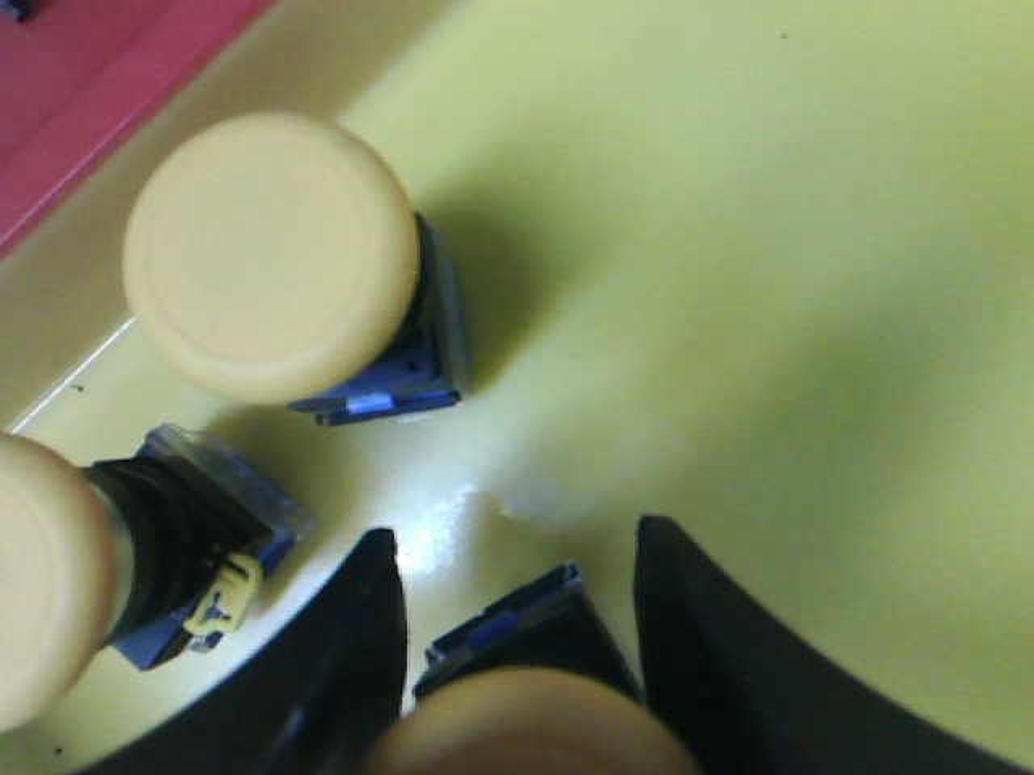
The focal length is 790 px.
> Is the yellow button near (270, 267)'s width under 6 cm?
yep
> Can you tell how far the yellow button near (270, 267) is from the camera?
The camera is 10.1 cm from the yellow button near (270, 267).
